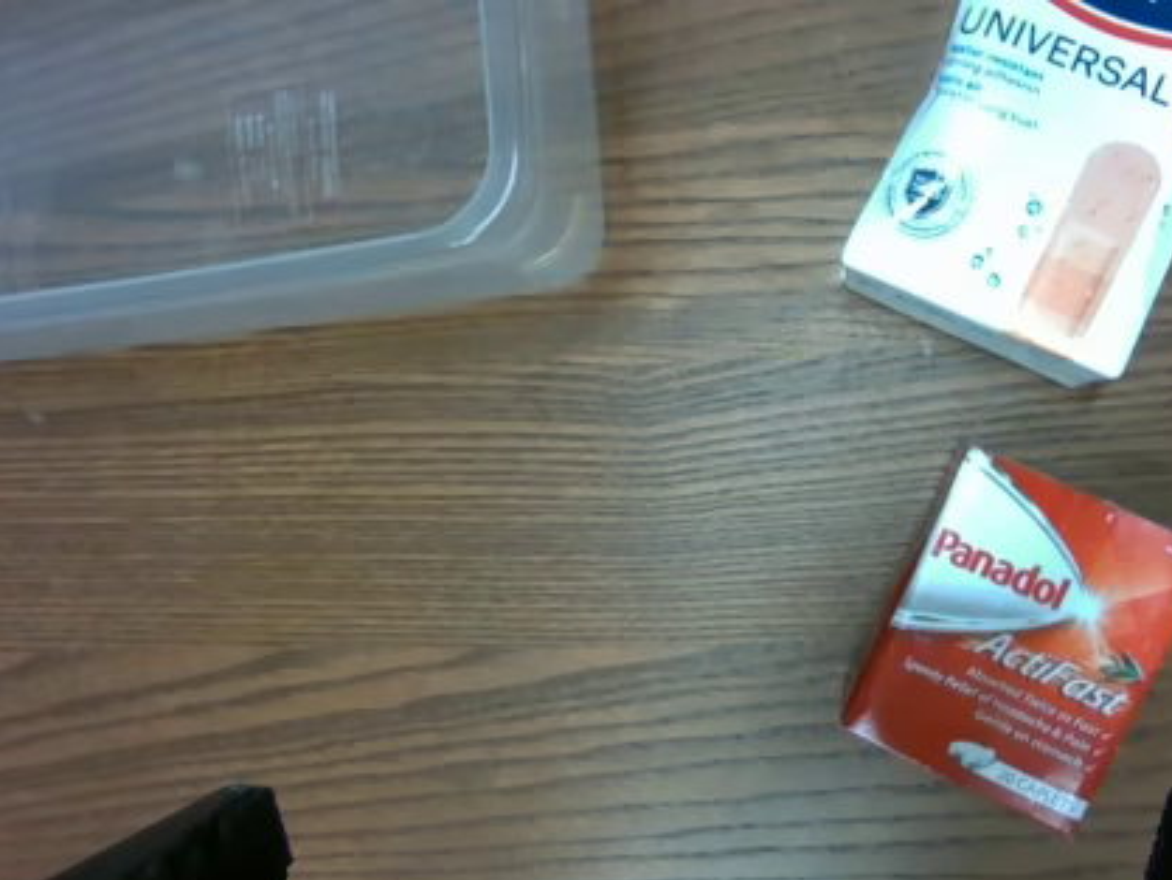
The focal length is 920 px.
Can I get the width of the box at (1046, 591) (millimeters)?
69 mm
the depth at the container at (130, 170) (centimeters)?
32.4 cm
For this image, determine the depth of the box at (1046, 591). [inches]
9.6 in
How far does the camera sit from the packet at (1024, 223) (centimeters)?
22.8 cm
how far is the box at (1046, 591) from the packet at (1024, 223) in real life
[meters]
0.096 m
